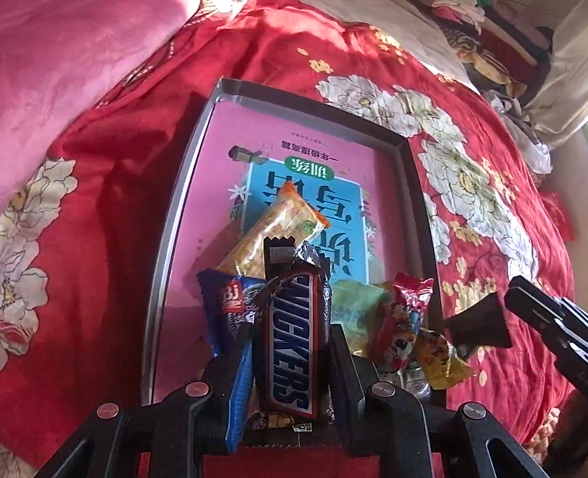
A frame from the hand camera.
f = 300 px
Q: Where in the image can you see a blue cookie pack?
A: (227, 305)
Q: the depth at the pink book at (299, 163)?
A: Around 11.2 inches
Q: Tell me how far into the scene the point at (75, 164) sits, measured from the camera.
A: Around 8.2 inches
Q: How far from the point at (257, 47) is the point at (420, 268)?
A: Around 13.6 inches
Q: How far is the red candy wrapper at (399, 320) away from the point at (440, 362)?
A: Around 1.8 inches
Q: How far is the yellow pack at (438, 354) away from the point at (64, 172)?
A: Around 13.2 inches
